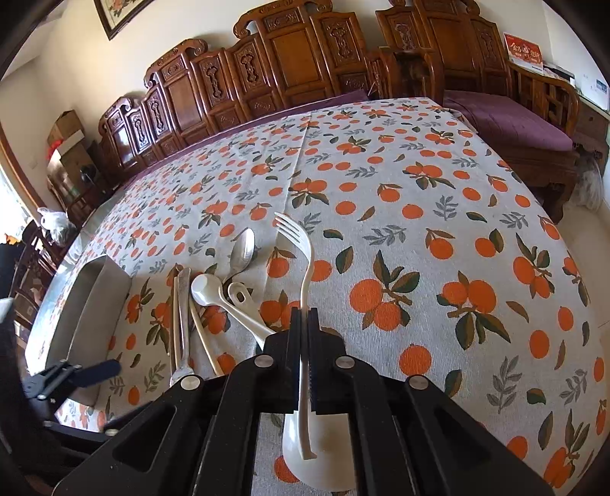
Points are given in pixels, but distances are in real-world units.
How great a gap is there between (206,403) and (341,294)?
127mm

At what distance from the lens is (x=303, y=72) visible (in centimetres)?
88.7

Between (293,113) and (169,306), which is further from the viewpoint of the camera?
(293,113)

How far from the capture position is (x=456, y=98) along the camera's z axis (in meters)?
0.596

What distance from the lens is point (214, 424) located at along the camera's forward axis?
0.158ft

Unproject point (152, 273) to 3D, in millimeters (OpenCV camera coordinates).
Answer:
(-201, 21, 266)

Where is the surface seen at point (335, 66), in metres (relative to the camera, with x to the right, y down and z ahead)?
(0.152, -0.908, 0.841)

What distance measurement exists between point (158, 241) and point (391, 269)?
0.325 m

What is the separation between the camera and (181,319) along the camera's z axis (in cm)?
19.7

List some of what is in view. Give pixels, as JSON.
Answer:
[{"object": "white plastic fork", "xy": [305, 290]}]

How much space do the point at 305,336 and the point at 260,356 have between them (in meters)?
0.029

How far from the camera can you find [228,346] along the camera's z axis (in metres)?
0.169

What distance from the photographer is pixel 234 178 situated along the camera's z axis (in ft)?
1.171

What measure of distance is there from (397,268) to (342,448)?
133mm

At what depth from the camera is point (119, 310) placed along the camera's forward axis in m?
0.237

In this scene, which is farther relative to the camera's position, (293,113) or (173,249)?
(293,113)

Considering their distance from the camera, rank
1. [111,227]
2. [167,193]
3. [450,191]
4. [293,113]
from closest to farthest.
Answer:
[450,191], [167,193], [111,227], [293,113]

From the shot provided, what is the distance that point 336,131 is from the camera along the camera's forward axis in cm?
37.0
